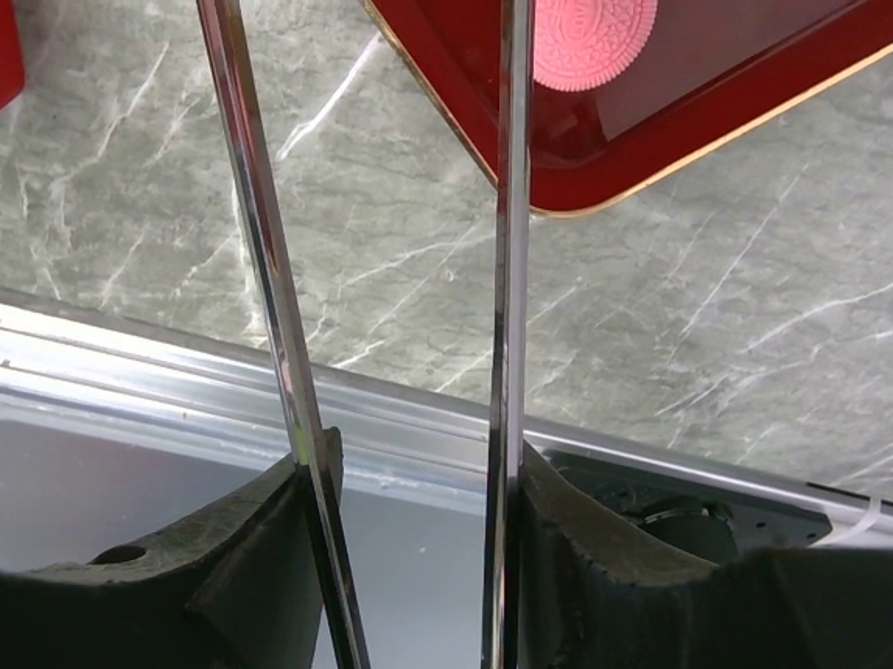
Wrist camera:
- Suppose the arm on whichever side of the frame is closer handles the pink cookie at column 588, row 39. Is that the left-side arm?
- No
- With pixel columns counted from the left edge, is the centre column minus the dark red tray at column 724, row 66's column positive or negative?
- Negative
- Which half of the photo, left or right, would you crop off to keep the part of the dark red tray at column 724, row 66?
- Left
